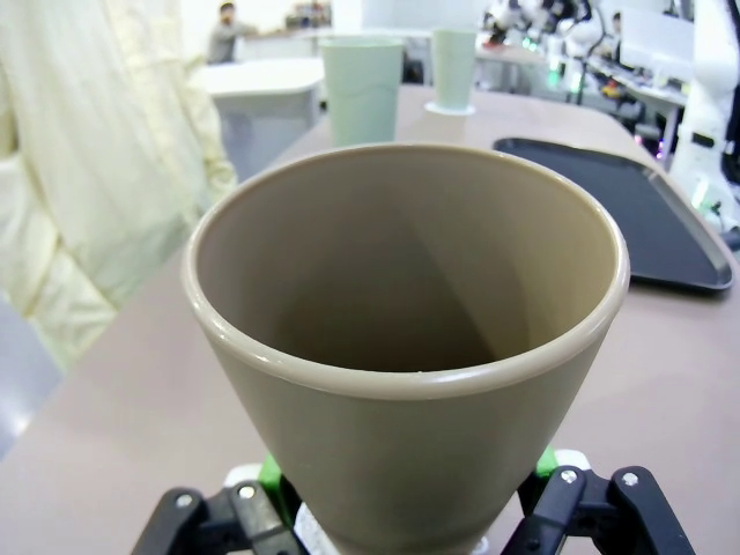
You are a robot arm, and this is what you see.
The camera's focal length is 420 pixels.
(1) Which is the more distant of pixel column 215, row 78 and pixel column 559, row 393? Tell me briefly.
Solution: That would be pixel column 215, row 78.
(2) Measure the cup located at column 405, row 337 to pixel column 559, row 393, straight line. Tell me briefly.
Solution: Looks like 0.078m.
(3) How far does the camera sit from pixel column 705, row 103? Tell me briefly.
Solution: Looks like 0.597m.
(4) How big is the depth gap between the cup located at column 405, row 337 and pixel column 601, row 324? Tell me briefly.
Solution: That's about 0.077m.
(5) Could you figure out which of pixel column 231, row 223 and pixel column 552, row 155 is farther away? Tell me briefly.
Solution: Pixel column 552, row 155, by depth.
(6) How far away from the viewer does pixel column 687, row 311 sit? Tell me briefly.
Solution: 0.288m, roughly.
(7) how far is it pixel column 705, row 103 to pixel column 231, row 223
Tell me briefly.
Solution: roughly 0.939m
